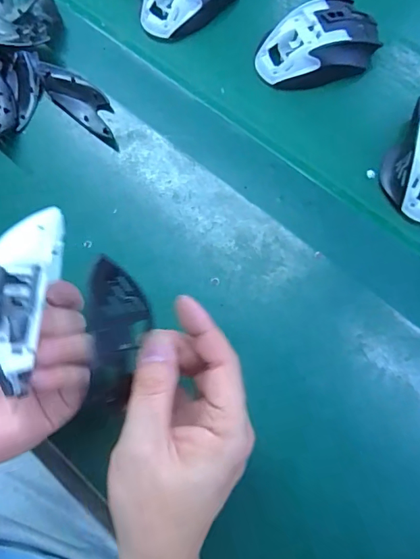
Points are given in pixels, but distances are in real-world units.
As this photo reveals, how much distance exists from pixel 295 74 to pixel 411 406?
30.4 centimetres

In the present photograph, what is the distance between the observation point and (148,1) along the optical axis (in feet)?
1.425

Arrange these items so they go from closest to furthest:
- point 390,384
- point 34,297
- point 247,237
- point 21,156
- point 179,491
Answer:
point 179,491
point 34,297
point 390,384
point 247,237
point 21,156

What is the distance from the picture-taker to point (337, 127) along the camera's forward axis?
1.339 feet

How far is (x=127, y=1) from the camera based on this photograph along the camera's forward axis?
0.456 m

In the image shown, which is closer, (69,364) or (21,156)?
(69,364)

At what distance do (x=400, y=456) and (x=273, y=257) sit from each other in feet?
0.574

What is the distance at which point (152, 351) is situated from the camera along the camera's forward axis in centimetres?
25.3

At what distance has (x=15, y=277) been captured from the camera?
0.250m

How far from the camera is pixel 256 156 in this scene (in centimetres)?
39.3

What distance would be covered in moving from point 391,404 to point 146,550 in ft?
0.660

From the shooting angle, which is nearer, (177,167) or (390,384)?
(390,384)

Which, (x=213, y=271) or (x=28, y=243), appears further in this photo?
(x=213, y=271)

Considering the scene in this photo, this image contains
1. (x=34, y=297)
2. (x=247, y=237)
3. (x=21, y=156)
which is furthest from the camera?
(x=21, y=156)

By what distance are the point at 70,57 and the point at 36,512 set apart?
44.0 cm

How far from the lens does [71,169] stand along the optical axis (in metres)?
0.397

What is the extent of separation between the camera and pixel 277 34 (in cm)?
41.2

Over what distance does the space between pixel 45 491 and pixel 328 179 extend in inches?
15.63

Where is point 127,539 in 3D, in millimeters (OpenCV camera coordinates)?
(-43, 135, 226)

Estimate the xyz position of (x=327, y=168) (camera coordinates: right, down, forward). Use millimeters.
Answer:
(105, -99, 393)

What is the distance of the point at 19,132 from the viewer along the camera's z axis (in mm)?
412

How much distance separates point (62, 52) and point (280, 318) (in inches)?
13.29

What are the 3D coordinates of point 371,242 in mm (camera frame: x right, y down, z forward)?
(133, -31, 365)
